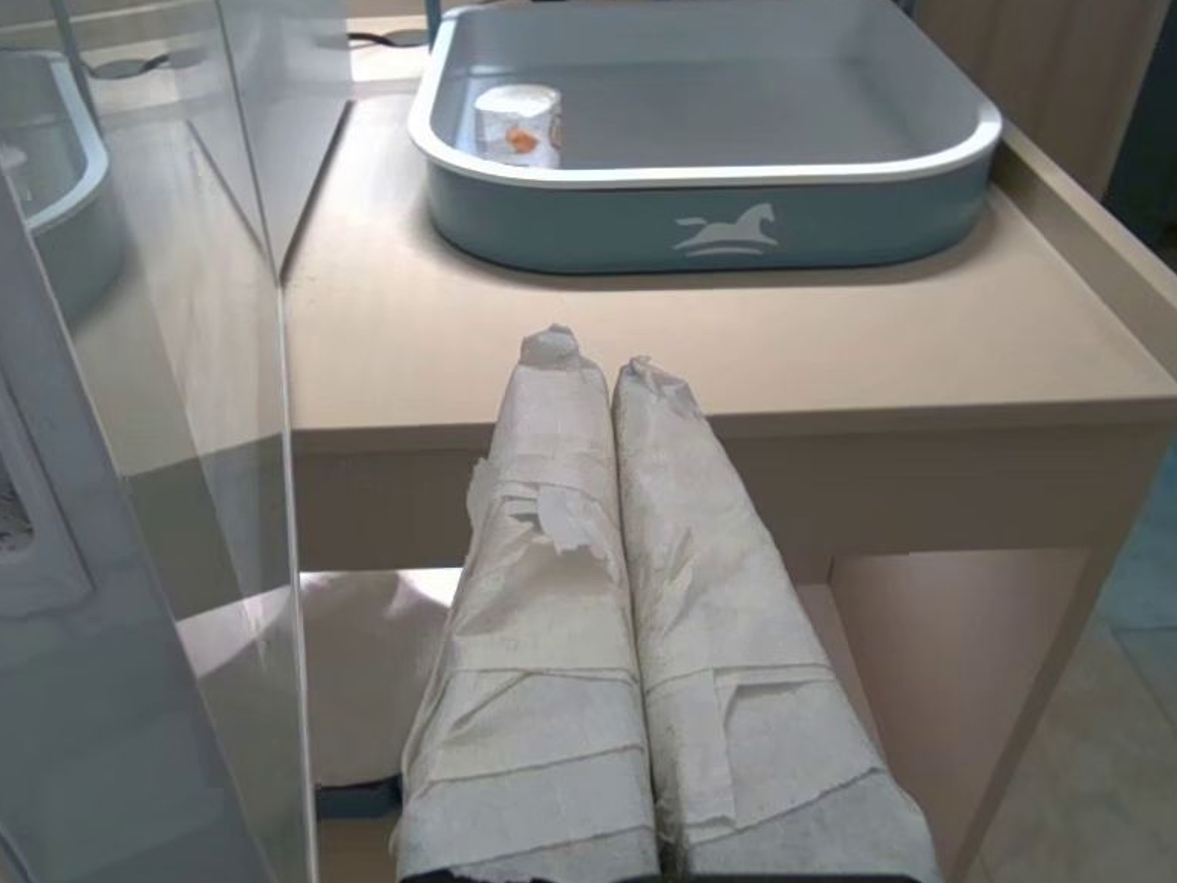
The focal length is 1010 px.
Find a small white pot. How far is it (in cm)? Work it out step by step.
Pixel: (519, 126)
Endpoints: (472, 126), (559, 126)
Size in the image = 559 - 472 = 87 px
Actual size ≈ 5.1 cm
Depth = focal length * actual size / size in the image = 1010 * 5.1 / 87 = 59.2 cm
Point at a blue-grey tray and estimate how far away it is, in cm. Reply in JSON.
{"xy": [717, 219], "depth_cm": 53.6}
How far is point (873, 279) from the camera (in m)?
0.545
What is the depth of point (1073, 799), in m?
1.243
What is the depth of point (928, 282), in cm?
53.9
